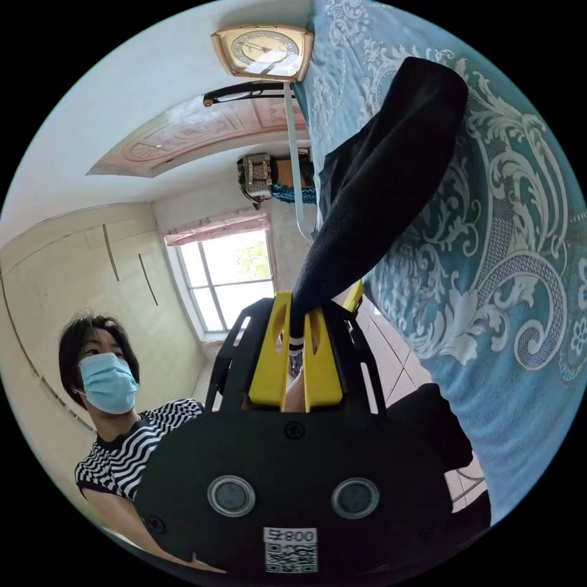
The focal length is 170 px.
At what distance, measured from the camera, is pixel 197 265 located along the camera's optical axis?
10.935 ft

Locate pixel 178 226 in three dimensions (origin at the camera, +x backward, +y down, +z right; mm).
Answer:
(-2616, -1356, -2226)

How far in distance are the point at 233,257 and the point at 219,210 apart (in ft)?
3.207

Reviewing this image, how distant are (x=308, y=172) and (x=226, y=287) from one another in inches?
111.39

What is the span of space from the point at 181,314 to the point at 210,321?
0.811m

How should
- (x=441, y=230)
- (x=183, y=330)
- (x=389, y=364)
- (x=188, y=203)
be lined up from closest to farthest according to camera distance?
(x=441, y=230) < (x=389, y=364) < (x=188, y=203) < (x=183, y=330)

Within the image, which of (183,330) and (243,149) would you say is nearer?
(243,149)

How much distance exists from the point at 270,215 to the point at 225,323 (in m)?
2.867

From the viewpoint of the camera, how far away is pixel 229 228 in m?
2.717

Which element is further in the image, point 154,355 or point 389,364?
point 154,355

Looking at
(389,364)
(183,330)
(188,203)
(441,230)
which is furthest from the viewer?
(183,330)

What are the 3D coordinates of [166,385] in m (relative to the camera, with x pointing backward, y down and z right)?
(-2.663, 1.789, -2.675)

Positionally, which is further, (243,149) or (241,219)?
(241,219)

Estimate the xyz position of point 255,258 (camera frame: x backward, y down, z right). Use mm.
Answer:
(-3270, -780, -809)

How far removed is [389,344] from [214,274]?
3.459 meters

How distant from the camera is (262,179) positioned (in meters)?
1.737

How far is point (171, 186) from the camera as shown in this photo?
74.74 inches

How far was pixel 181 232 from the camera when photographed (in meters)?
2.657

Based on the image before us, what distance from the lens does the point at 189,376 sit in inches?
137.86

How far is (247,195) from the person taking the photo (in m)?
1.993

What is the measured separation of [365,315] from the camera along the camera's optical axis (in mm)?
1845

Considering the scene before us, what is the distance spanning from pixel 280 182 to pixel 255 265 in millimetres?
1798

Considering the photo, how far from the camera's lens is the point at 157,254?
2662 mm
